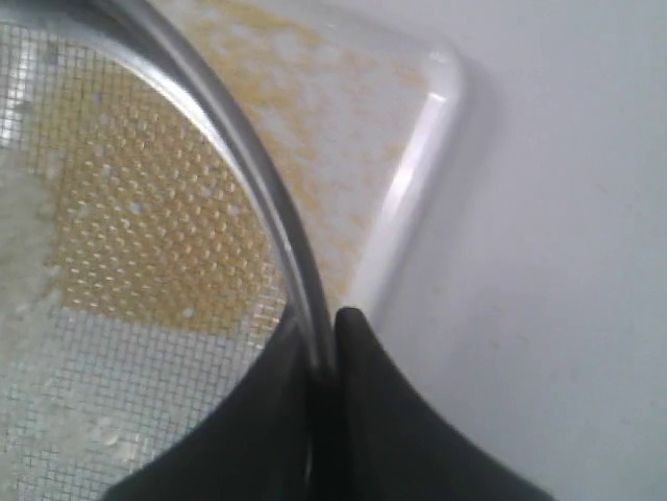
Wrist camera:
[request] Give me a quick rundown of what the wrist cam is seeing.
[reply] A round metal-rimmed mesh strainer is close to the camera, with the dark gripper fingers at its rim. Behind it is a white tray with patchy yellow-brown material on it, resting on a plain pale surface. Some pale, blurry residue shows on the left over the mesh.
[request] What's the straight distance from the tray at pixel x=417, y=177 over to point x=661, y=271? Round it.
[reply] 6 inches
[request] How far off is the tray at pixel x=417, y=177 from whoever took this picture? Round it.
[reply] 10 inches
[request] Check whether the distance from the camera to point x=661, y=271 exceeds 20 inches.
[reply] no
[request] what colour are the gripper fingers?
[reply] The gripper fingers are black.
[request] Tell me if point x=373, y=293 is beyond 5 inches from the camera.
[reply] yes
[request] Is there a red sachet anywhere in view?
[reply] No, no red sachet in view.
